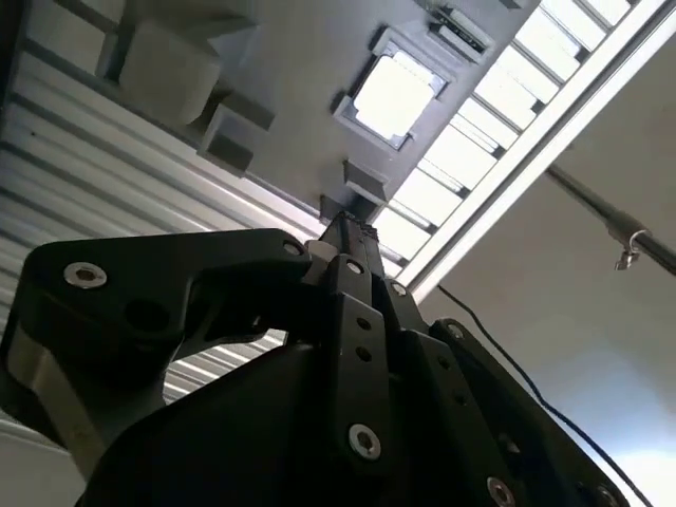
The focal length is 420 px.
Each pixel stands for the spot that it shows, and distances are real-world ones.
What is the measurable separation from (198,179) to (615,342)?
1772 millimetres

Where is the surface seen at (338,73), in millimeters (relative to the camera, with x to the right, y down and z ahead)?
(1, -120, 279)

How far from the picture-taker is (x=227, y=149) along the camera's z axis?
287 mm

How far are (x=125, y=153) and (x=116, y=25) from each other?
0.285 ft

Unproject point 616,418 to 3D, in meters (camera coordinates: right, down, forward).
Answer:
(1.246, 0.741, 1.844)

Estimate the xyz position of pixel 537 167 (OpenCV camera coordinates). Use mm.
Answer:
(154, -66, 321)

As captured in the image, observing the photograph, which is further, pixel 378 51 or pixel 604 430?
pixel 604 430

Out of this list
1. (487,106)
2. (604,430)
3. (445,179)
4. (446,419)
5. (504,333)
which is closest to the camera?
(446,419)

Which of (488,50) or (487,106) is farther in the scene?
(487,106)

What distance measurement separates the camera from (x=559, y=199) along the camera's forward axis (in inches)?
49.22

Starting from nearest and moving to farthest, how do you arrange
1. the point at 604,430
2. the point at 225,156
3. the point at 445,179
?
the point at 225,156
the point at 445,179
the point at 604,430

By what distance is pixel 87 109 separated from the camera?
29.5cm

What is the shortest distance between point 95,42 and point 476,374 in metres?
0.308

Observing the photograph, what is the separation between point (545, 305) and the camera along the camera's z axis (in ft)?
4.852

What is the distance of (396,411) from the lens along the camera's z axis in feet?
0.261

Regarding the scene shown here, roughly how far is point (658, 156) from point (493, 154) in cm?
119.1

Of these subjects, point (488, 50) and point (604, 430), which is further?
point (604, 430)

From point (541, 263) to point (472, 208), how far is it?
1.184 m

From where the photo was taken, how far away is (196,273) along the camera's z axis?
85 millimetres

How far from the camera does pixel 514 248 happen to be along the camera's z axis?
1343 mm

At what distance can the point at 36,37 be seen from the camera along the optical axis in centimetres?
27.0

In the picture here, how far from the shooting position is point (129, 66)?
0.147 metres

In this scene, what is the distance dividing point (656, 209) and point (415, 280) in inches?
50.68
